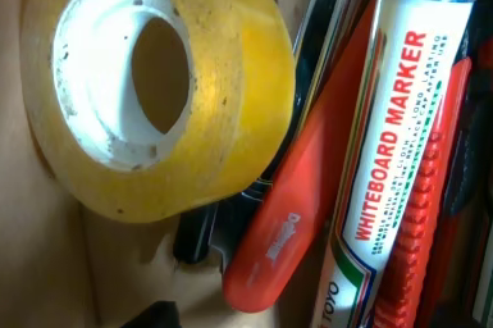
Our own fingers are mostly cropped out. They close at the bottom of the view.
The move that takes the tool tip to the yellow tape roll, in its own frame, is 3.2 cm left, 5.4 cm up and 2.9 cm forward.
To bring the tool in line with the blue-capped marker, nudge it right.
